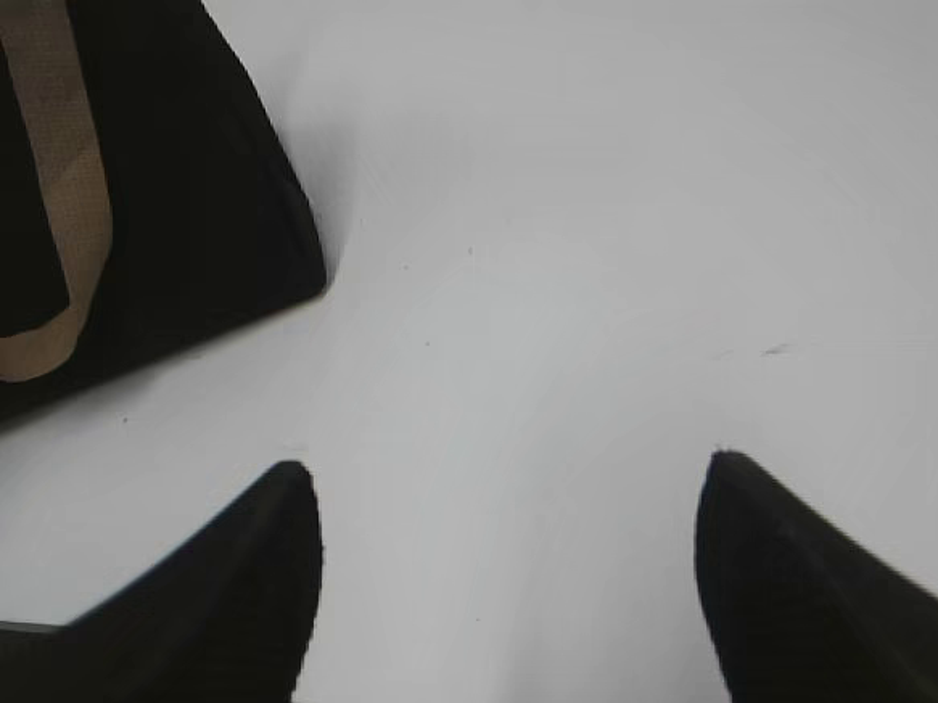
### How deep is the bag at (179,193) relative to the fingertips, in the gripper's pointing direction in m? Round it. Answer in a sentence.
It's 0.24 metres.

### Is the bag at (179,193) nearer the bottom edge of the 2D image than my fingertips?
No.

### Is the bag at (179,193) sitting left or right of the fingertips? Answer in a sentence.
I'm going with left.

